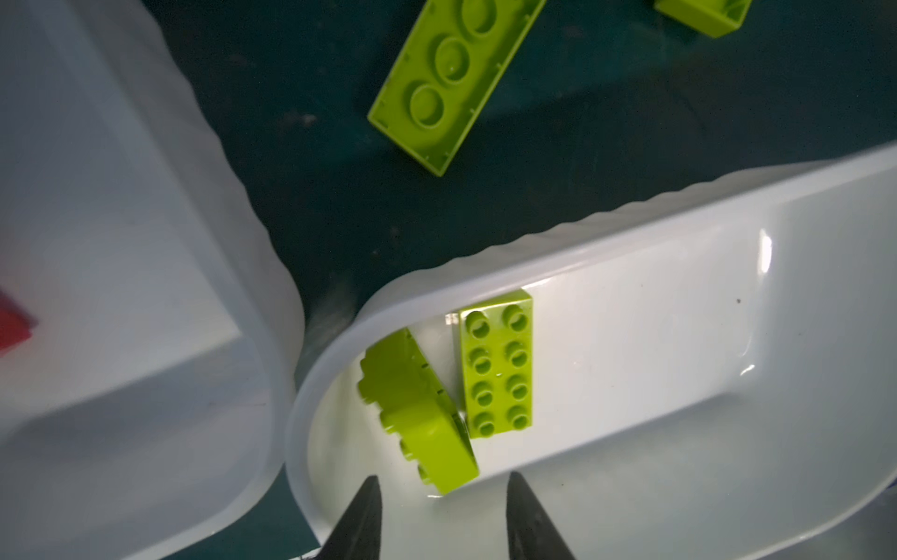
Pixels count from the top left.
- side shift to align with the tipped lime brick at column 418, row 417 (metres; positive means left): +0.009
- the flat lime brick at column 497, row 367 distance along gripper axis (metres): 0.052
- the tipped lime brick at column 418, row 417 depth along approach from the jaw tips (metres): 0.035
